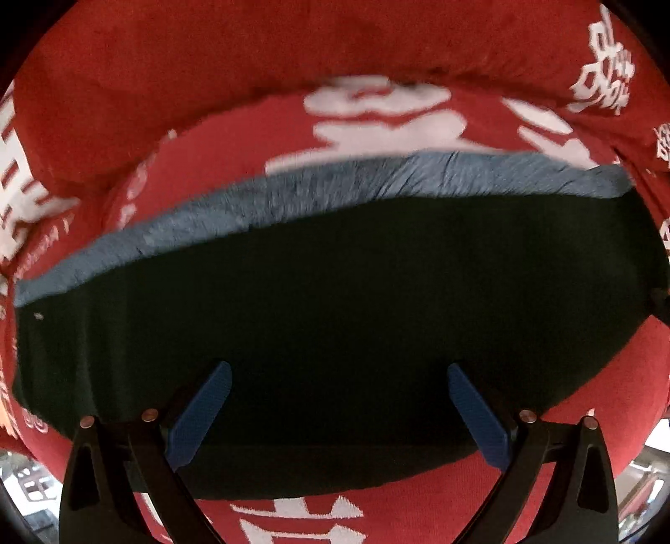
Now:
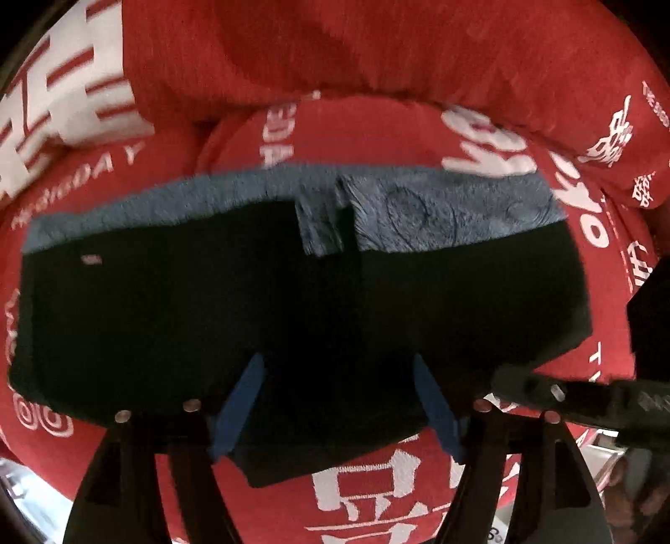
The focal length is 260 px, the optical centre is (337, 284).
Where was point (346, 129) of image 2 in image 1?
[178, 167]
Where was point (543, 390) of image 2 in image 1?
on the gripper
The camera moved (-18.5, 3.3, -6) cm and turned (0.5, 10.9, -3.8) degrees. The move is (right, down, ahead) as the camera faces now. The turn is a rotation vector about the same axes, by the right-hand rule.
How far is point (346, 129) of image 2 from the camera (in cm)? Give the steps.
Match in image 1: (178, 167)
Lens distortion: too large to triangulate
Depth ≈ 22.3 cm
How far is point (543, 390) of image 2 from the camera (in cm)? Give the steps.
Match in image 1: it moves with the camera, so can't triangulate
Depth ≈ 10.0 cm
